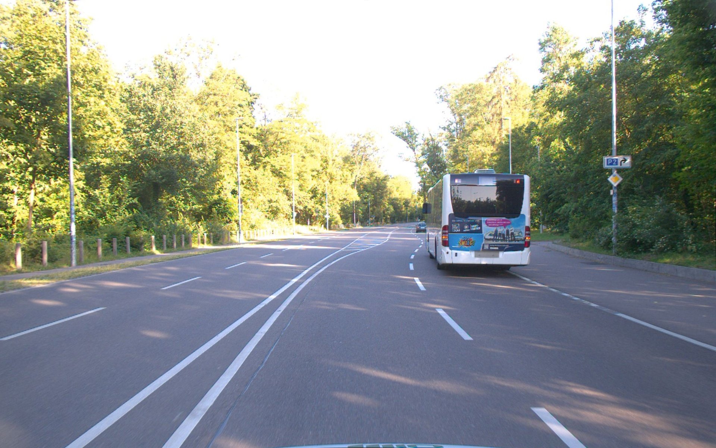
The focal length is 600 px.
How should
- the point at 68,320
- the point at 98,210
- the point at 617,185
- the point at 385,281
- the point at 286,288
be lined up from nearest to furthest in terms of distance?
the point at 68,320
the point at 286,288
the point at 385,281
the point at 617,185
the point at 98,210

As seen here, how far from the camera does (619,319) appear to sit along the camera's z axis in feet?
32.9

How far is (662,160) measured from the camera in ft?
81.3

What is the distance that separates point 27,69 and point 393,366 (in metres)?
22.6

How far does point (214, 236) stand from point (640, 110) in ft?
99.5

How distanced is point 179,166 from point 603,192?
25598 millimetres

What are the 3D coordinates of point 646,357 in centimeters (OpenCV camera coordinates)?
(338, 156, 719)

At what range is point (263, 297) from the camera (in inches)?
497

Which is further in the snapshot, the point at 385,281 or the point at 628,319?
the point at 385,281

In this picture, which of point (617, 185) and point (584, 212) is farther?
point (584, 212)

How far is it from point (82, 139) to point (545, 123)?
58087 millimetres

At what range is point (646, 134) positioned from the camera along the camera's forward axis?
25710mm

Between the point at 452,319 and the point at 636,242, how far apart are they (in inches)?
640

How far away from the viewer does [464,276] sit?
708 inches

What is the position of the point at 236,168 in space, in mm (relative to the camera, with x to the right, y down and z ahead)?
(-12927, -5048, 61206)

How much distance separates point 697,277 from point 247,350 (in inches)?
574

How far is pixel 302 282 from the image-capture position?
1580 cm

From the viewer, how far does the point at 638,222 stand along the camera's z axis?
71.2ft

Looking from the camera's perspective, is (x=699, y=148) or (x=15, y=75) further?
(x=15, y=75)

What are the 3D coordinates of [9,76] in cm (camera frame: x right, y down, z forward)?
(-1388, -536, 2358)

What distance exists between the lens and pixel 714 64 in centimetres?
1639

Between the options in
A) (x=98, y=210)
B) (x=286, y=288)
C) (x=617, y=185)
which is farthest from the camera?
(x=98, y=210)

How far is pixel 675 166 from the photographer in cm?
2516
